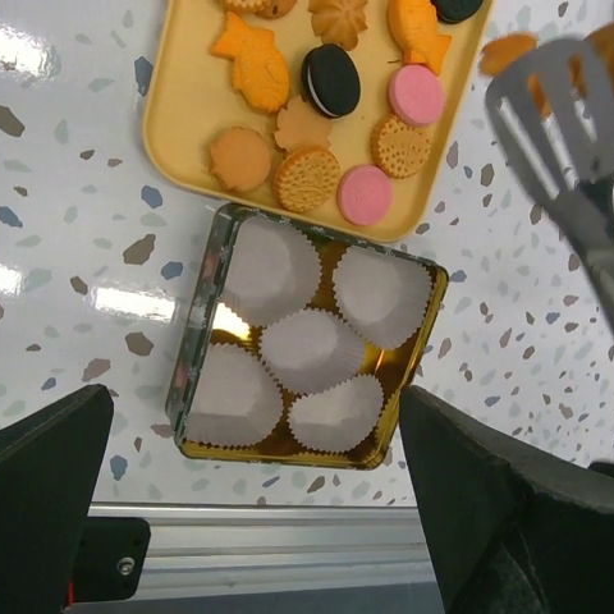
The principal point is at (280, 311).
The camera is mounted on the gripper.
What would the coordinates of the pink cookie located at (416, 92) be in the camera's reference frame (x right, y down, z forward), in centimeters? Answer: (9.7, -15.7, 35.6)
